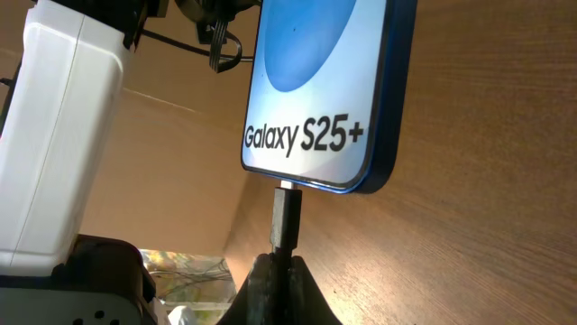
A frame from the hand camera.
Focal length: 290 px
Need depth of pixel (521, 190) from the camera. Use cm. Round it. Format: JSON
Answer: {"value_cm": 26}
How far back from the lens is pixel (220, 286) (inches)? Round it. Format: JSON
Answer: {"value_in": 103}
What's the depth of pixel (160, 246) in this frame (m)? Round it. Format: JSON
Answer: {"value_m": 0.84}
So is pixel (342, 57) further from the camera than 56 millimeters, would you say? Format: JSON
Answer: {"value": true}
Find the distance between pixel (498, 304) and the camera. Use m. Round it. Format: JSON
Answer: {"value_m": 0.25}
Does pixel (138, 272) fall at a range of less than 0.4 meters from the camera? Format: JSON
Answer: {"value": true}
